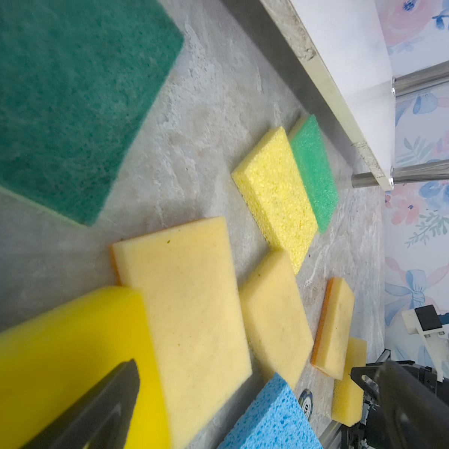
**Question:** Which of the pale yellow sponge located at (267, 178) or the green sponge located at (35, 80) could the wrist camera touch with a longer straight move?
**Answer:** The pale yellow sponge.

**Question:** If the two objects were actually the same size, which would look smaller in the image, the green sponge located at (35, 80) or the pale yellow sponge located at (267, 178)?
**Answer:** The pale yellow sponge.

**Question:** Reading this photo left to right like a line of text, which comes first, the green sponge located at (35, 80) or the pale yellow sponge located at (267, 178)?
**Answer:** The green sponge.

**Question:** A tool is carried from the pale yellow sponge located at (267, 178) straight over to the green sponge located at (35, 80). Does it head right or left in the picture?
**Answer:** Left.

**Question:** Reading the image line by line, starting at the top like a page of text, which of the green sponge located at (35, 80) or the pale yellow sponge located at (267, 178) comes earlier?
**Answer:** The green sponge.

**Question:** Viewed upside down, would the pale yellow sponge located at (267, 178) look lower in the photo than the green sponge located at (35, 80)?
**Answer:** No.

